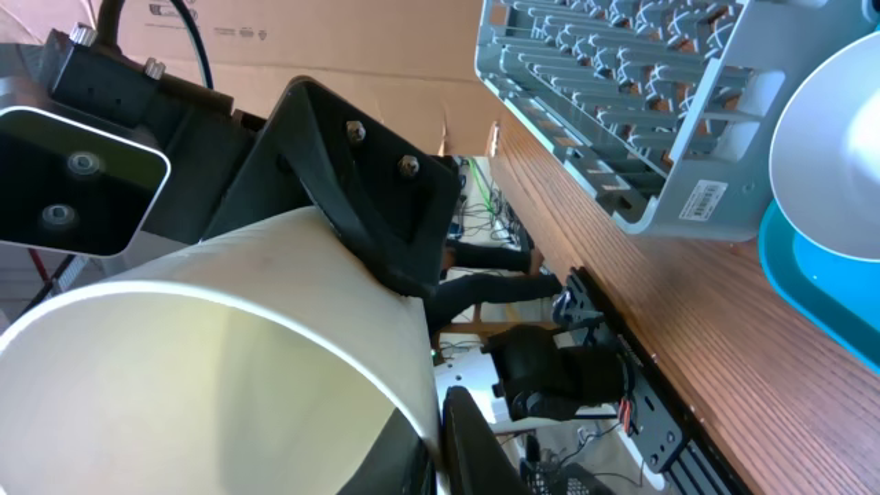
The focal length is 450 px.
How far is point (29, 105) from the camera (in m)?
0.114
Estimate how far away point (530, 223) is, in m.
0.742
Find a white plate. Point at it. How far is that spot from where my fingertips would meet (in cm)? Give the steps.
Where the fingertips would meet: pixel (435, 409), depth ≈ 9.5 cm
White plate: pixel (827, 138), depth ≈ 27.7 cm
Ahead = object depth - fingertip depth = 27.7 - 9.5 = 18.2 cm
Right of the fingertips ≈ 24.5 cm
Down from the fingertips ≈ -10.2 cm
Straight-line distance = sqrt(ahead^2 + right^2 + down^2) = sqrt(18.2^2 + 24.5^2 + (-10.2)^2) = 32.2 cm
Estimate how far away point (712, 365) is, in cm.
39.1
